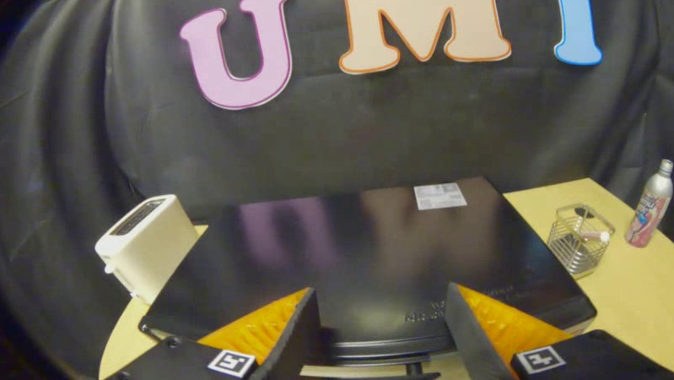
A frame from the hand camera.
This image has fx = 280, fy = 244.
glossy black flat-topped toaster oven pixel	(x=367, y=254)
range to the point at (x=258, y=46)	48.8 cm
range to the point at (x=471, y=323)	9.1 cm
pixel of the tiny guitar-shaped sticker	no tiny guitar-shaped sticker in this image
